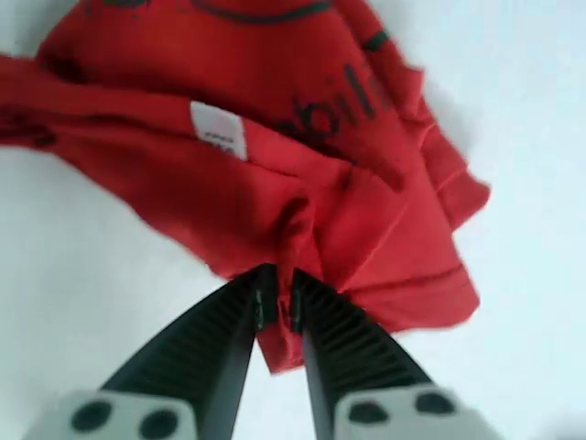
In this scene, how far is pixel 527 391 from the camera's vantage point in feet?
0.71

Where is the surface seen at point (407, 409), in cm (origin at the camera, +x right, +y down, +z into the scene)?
(1.9, 3.3, 7.3)

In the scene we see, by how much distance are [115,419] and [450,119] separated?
14.7 centimetres

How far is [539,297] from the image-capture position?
19.4 centimetres

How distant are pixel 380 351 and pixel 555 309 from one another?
0.479 feet

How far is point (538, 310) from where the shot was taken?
197 mm

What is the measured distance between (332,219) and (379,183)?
0.065 ft

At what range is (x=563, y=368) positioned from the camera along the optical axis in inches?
8.33

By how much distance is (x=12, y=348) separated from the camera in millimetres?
203

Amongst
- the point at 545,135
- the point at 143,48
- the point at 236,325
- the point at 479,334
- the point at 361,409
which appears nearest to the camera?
the point at 361,409

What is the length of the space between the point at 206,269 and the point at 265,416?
0.307ft

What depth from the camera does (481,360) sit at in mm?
209

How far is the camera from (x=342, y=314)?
109mm

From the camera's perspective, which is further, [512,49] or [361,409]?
[512,49]

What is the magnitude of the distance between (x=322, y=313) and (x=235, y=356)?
2.6 cm

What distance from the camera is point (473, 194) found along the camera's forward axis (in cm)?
14.5

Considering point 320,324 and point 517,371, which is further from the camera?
point 517,371

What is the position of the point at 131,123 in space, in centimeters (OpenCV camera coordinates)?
(-5.5, -3.1, 13.4)

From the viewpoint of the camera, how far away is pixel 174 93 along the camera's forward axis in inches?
5.27

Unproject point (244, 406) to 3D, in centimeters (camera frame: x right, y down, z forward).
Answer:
(-3.1, 9.9, 22.0)

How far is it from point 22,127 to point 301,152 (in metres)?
0.09

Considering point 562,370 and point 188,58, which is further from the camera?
point 562,370

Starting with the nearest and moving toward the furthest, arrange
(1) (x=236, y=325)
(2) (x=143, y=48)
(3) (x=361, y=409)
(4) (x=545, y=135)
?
(3) (x=361, y=409) → (1) (x=236, y=325) → (2) (x=143, y=48) → (4) (x=545, y=135)
